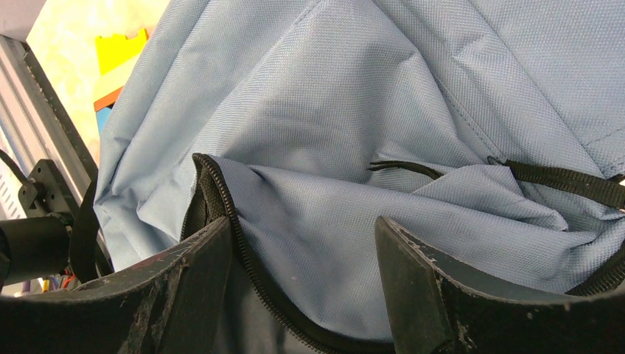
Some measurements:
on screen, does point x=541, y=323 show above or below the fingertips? In the shot, point x=541, y=323 is below the fingertips.
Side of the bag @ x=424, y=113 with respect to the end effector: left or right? Relative to my fingers, the bag @ x=424, y=113 is on my right.
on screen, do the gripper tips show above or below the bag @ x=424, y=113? The gripper tips appear below the bag @ x=424, y=113 in the 2D image.
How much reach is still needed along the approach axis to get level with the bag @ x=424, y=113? The approach depth from the fingertips to the bag @ x=424, y=113 is about 0.039 metres.
